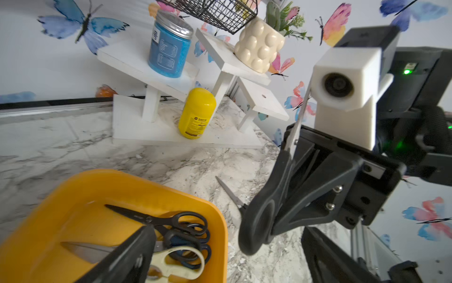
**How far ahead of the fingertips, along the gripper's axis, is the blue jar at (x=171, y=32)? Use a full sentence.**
Depth-wise, along the approach, the blue jar at (x=171, y=32) lies in front of the fingers by 25.1 cm.

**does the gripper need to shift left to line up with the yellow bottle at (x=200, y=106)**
yes

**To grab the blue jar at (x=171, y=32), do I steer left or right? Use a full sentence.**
Measured against the claw, the blue jar at (x=171, y=32) lies left.

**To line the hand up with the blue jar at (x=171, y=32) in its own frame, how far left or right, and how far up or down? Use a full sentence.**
The sideways and vertical offset from the gripper's axis to the blue jar at (x=171, y=32) is 9.4 cm left and 12.4 cm up.

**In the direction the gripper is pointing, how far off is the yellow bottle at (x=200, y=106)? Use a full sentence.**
In the pointing direction, the distance still to close between the jaws and the yellow bottle at (x=200, y=106) is 31.1 cm.

